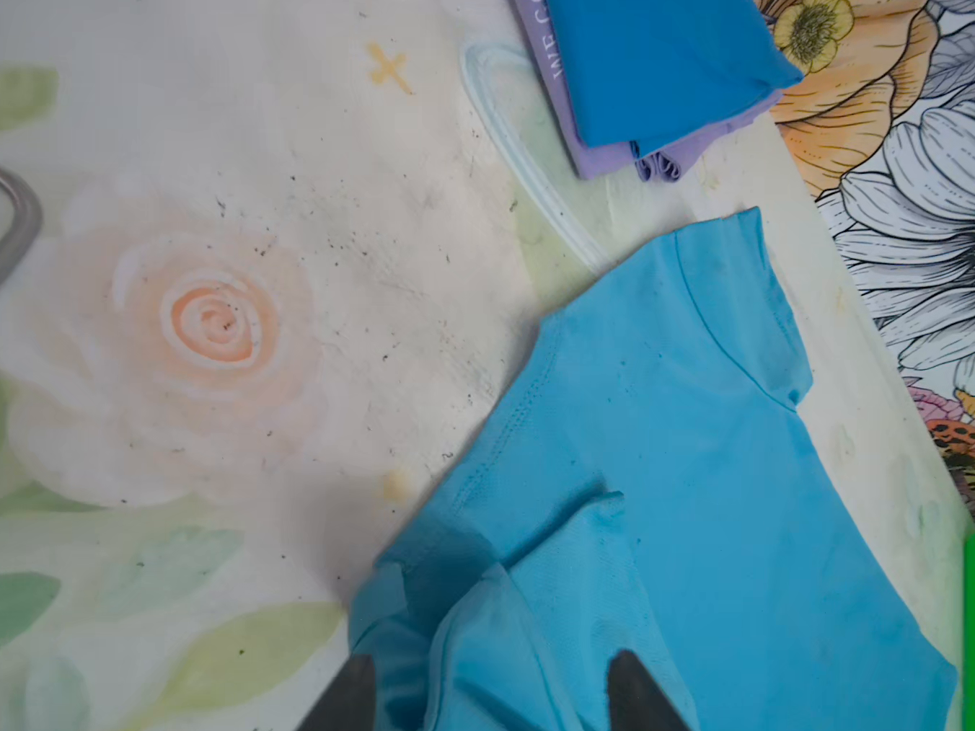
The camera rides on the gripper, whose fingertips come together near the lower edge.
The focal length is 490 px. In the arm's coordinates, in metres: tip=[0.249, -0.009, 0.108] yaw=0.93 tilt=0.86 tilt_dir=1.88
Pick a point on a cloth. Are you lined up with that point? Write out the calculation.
Cloth: at (671, 58)
Spot straight below the gripper: (333, 609)
Error right in the picture: about 0.158 m
Error up in the picture: about 0.266 m
Picture right, in the arm's axes = (cos(yaw), sin(yaw)) = (cos(0.93), sin(0.93)) = (0.598, 0.802)
Picture up, in the arm's axes = (-sin(yaw), cos(yaw)) = (-0.802, 0.598)
Move = error right * picture right + error up * picture up = 0.158 * (0.598, 0.802) + 0.266 * (-0.802, 0.598) = (-0.119, 0.286) m
Target = tip + move = (0.249, -0.009) + (-0.119, 0.286) = (0.130, 0.277) m
Length of the move = sqrt((-0.119)^2 + 0.286^2) = 0.310 m
Lined up (within 0.02 m)? 0.310 >= 0.02, so no
